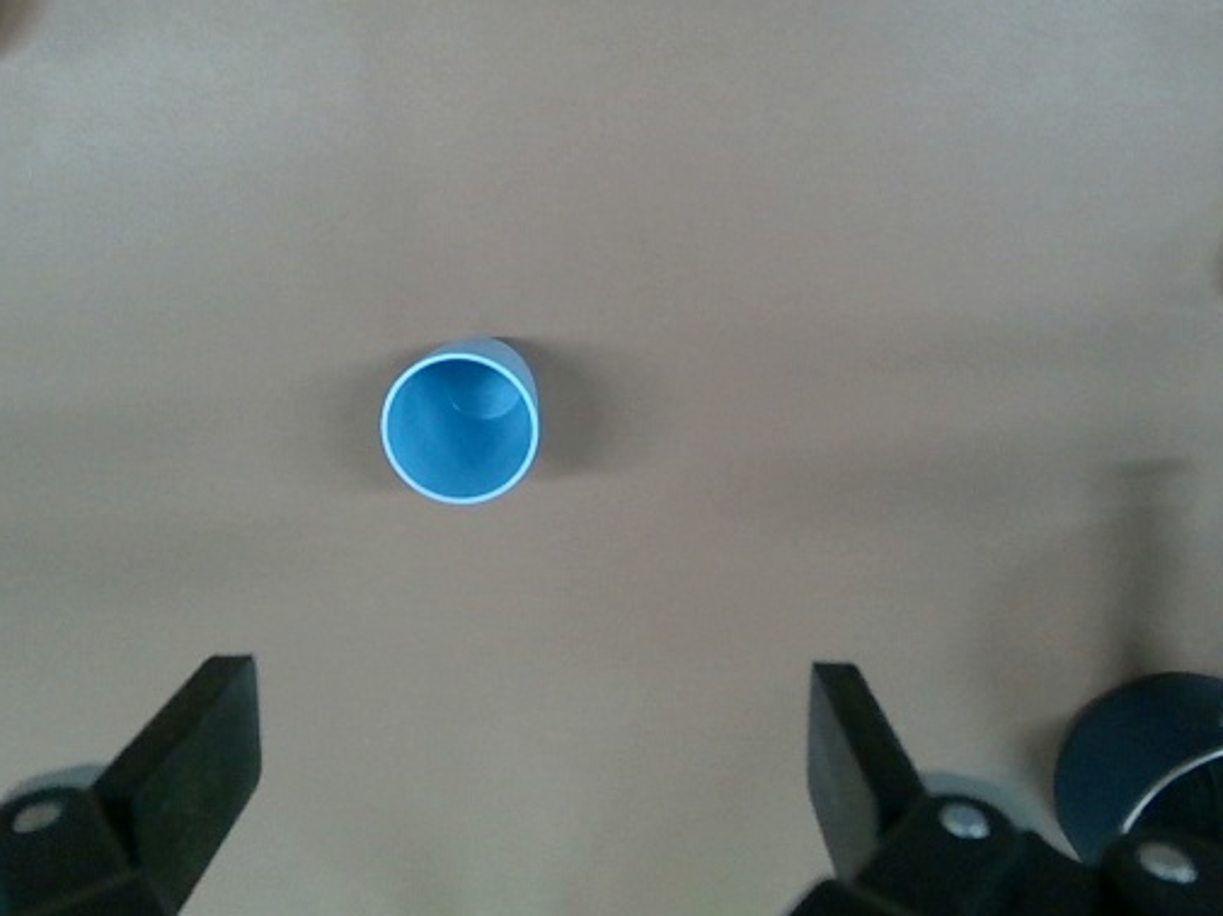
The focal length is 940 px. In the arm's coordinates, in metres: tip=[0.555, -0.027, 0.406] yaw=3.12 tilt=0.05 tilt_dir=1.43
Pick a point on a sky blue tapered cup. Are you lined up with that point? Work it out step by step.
Sky blue tapered cup: at (461, 413)
Going straight down, the gripper lands at: (583, 330)
Gap right in the image ≈ -0.075 m
Gap up in the image ≈ -0.049 m
Image right, in the arm's axes = (cos(yaw), sin(yaw)) = (cos(3.12), sin(3.12)) = (-1.000, 0.022)
Image up, in the arm's axes = (-sin(yaw), cos(yaw)) = (-0.022, -1.000)
Move = gap right · image right + gap up · image up = -0.075 · (-1.000, 0.022) + (-0.049) · (-0.022, -1.000) = (0.076, 0.047) m
Goal = tip + move = (0.555, -0.027) + (0.076, 0.047) = (0.631, 0.020) m
Distance to move = √(0.076² + 0.047²) = 0.089 m
Lined up (within 0.02 m)? 0.089 ≥ 0.02, so no
